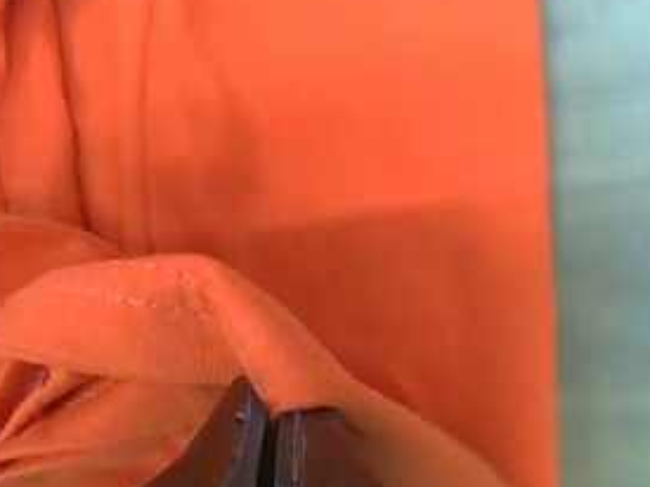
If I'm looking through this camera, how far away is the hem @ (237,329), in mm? 138 mm.
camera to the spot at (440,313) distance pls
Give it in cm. 21.6 cm.
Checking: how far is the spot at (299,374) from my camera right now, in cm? 13.3 cm.
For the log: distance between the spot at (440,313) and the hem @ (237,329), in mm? 87 mm.
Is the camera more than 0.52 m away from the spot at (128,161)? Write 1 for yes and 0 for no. 0
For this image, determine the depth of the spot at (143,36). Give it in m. 0.222 m.
